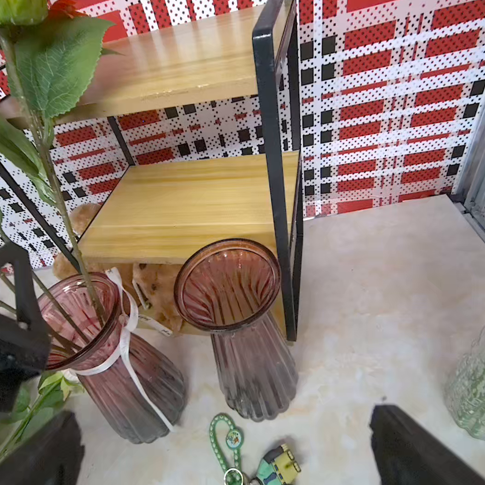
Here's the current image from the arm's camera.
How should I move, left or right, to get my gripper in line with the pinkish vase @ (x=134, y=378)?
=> Left.
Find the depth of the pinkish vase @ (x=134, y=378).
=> Around 32.4 cm.
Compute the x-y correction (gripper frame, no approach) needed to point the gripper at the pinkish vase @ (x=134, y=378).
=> 9.7 cm to the left and 16.3 cm down.
